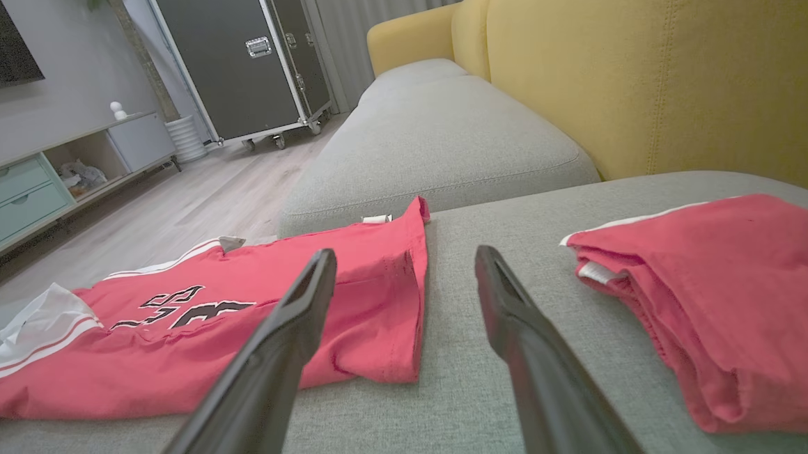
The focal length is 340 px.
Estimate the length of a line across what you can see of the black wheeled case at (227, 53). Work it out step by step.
True size ≈ 104.1 cm
Opposite edges: (182, 68), (308, 27)
Apparent size = √((308 - 182)² + (68 - 27)²) = 133 px
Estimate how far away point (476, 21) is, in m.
1.438
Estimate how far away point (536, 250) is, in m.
0.275
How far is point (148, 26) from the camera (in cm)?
296.1
